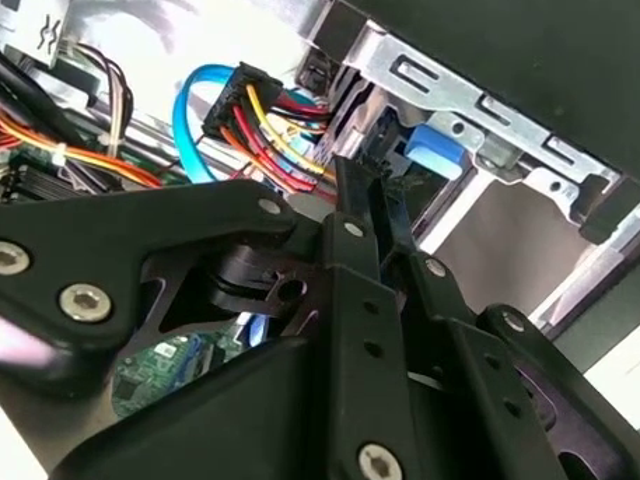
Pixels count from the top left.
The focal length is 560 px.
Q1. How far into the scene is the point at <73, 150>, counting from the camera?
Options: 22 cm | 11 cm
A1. 22 cm

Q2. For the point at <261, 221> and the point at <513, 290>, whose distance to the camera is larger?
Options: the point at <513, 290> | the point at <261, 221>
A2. the point at <513, 290>

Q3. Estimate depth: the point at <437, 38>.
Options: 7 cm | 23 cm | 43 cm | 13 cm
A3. 13 cm

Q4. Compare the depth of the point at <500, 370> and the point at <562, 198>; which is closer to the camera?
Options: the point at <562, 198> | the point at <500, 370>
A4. the point at <500, 370>

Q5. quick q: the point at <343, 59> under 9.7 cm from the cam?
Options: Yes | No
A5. No

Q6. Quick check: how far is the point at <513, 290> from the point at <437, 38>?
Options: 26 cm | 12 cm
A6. 12 cm

